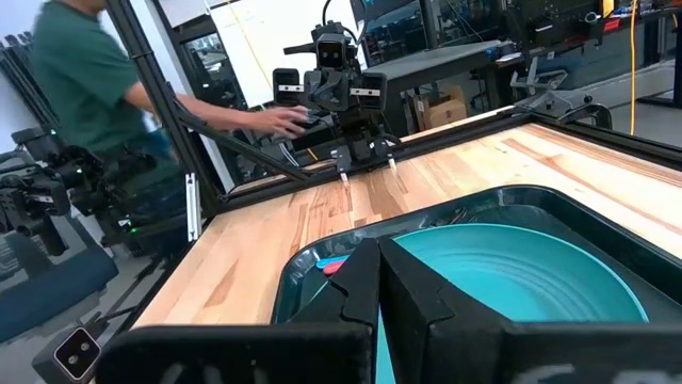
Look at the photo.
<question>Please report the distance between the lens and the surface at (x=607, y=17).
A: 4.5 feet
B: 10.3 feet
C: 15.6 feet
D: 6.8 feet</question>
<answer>D: 6.8 feet</answer>
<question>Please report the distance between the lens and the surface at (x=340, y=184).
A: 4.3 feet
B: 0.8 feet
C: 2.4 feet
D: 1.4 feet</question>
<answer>C: 2.4 feet</answer>
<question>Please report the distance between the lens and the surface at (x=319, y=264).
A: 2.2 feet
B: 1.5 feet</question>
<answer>B: 1.5 feet</answer>
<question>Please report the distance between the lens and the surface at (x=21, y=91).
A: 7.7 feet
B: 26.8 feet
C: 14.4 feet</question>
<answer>A: 7.7 feet</answer>
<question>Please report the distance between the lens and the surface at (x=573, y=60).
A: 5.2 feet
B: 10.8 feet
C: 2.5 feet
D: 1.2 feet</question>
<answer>B: 10.8 feet</answer>
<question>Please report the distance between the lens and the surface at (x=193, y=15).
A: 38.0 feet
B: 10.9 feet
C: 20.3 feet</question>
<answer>B: 10.9 feet</answer>
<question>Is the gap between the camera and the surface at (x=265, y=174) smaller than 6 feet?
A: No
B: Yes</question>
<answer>B: Yes</answer>
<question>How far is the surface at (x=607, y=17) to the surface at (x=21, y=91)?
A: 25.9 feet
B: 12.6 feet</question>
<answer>B: 12.6 feet</answer>
